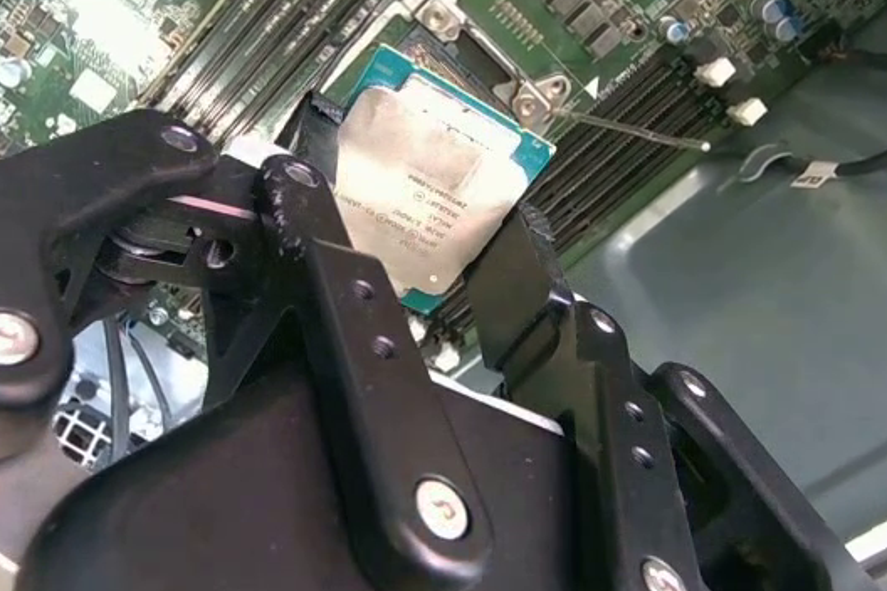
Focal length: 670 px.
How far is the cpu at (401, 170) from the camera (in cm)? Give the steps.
Physical size ~ 4.2 cm
Endpoints: (339, 128), (493, 233)
Size in the image = sqrt((493 - 339)**2 + (233 - 128)**2) = 186 px
Distance = focal length * physical size / size in the image = 670 * 4.2 / 186 = 15.1 cm
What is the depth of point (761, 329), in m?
0.20
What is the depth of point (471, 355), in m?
0.29
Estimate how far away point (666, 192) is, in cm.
26.4
